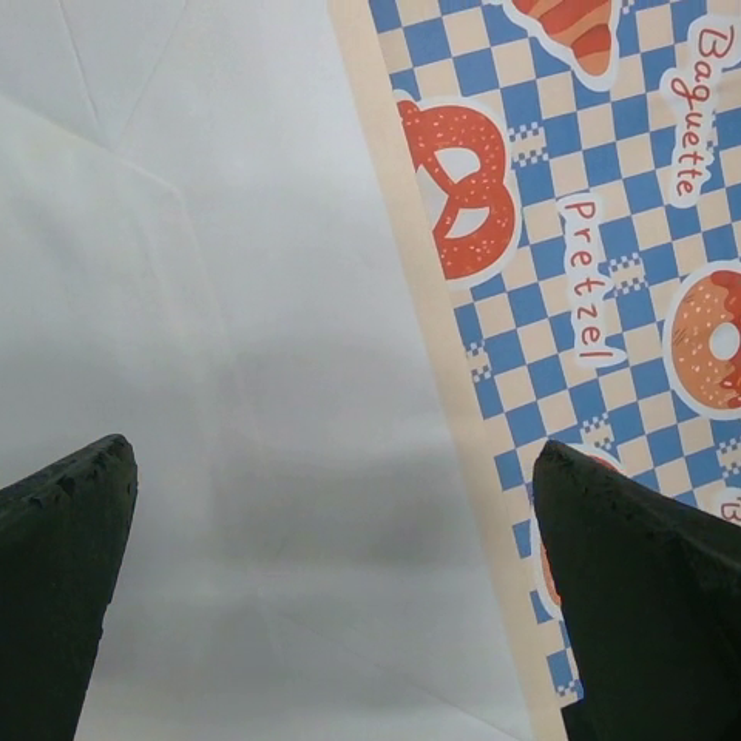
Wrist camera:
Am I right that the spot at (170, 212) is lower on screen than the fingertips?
No.
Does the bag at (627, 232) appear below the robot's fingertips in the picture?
No.
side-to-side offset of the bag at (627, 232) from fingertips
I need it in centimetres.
For the bag at (627, 232): 9.3 cm right.
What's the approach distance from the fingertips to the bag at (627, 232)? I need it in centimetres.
I'd say 8.8 cm.
